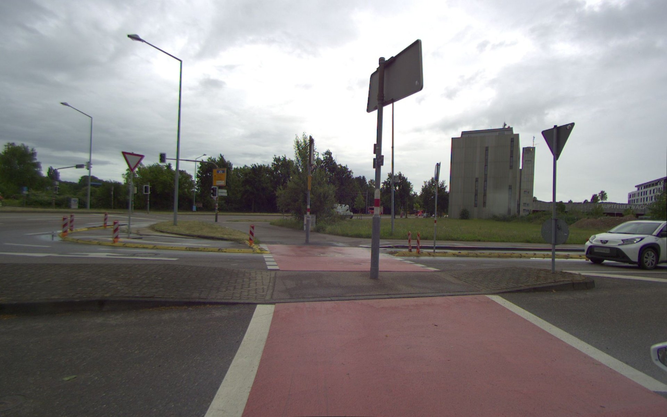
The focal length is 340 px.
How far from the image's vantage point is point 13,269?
17.3ft

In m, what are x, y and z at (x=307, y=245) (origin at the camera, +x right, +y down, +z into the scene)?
(-1.08, 1.23, 12.81)

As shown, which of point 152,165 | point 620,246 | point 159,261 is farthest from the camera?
point 152,165

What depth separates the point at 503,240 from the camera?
57.1 feet

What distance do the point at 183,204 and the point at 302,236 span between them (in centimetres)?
5845

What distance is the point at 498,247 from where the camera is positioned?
50.5 feet

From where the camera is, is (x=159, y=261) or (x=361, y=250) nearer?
(x=159, y=261)

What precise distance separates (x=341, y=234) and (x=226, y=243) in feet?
22.9

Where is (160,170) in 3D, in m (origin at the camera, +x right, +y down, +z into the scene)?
(-29.47, -6.62, 57.46)

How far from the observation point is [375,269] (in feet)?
22.4

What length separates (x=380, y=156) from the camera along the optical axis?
22.2 ft

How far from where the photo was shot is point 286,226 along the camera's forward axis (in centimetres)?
2276

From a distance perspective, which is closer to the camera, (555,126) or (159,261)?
(159,261)

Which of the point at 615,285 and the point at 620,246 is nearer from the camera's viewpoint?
the point at 615,285

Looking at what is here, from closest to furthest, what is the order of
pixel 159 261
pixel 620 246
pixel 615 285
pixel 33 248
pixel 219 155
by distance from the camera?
pixel 159 261
pixel 615 285
pixel 33 248
pixel 620 246
pixel 219 155

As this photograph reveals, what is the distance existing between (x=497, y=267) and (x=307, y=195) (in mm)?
16482

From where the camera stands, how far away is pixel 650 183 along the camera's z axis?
33.0 m

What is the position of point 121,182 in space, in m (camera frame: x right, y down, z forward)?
(-35.38, -4.51, 56.25)

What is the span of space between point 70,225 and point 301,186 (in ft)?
41.1

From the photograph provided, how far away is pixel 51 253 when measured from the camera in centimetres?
798

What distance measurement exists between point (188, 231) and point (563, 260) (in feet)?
47.0

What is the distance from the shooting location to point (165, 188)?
2234 inches

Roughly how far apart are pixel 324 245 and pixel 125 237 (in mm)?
7314
